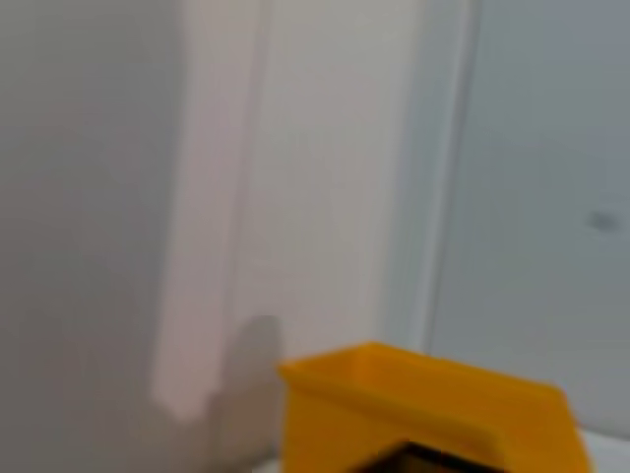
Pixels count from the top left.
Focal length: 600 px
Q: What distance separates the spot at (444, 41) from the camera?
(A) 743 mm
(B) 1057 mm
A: A
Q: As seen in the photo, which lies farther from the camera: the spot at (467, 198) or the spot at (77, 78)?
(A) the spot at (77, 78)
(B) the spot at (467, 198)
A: B
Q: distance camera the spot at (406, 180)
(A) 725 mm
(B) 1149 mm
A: A
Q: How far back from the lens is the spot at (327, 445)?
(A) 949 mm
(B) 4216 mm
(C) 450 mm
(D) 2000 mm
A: C
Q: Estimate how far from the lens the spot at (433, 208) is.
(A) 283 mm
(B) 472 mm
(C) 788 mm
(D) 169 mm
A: C
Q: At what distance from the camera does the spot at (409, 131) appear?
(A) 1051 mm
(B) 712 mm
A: B
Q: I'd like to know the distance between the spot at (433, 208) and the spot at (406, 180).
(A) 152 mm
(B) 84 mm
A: B
